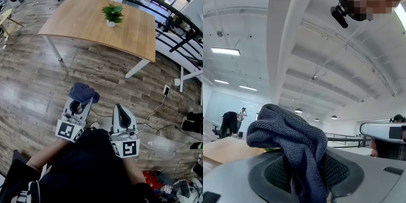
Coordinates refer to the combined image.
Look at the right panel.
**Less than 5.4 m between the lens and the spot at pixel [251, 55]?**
Yes

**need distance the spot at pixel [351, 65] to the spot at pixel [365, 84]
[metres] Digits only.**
1.55

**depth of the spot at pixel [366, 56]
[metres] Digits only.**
1.91

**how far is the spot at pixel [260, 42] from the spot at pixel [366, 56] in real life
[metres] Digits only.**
3.44

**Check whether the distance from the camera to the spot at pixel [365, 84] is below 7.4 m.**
Yes

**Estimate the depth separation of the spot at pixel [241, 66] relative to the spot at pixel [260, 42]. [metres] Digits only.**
1.14

